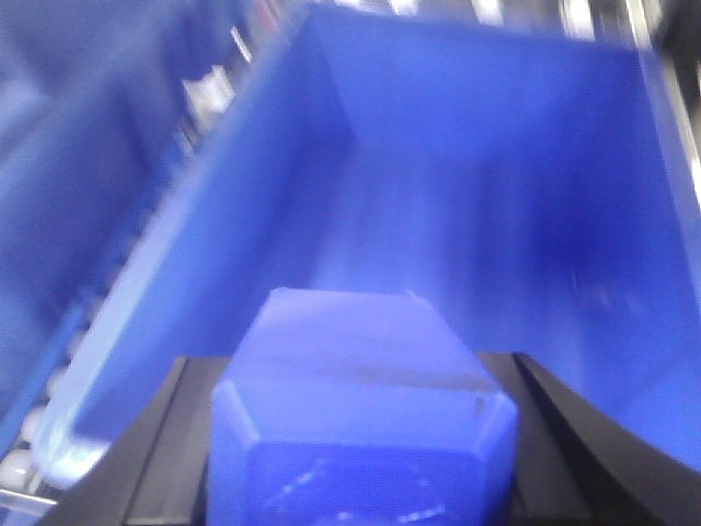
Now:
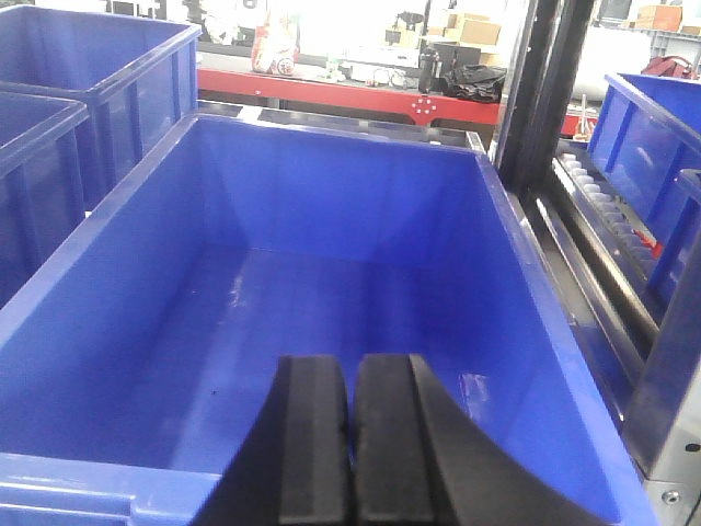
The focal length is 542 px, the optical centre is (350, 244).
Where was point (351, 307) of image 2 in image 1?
[464, 220]
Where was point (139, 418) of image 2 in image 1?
hidden
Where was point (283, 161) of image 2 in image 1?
[398, 50]
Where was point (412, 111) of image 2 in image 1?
out of view
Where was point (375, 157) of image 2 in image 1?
[509, 46]
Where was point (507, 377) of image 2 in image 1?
[642, 351]
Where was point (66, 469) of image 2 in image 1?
hidden
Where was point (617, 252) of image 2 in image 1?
out of view
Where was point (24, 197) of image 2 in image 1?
[133, 108]
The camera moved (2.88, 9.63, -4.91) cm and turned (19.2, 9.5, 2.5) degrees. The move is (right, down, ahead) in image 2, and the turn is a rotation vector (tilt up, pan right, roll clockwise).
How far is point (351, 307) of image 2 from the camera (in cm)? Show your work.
In image 1: (464, 220)
Lens distortion: small
Corrected for the turn = (464, 220) rotated by (-19.2, -9.5, -2.5) degrees = (377, 402)
Shift in y = 402 - 307 = 95 px
Pixels from centre = 402 - 244 = 158 px
Depth = (focal length · move down - pixels from centre · move ahead) / shift = (542 · 9.63 - 158 · (-4.91)) / 95 = (5219.46 - (-775.78)) / 95 = 5995.24 / 95 = 63.1 cm
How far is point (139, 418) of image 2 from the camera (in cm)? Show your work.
In image 1: hidden, so can't triangulate
Depth ≈ 46.4 cm
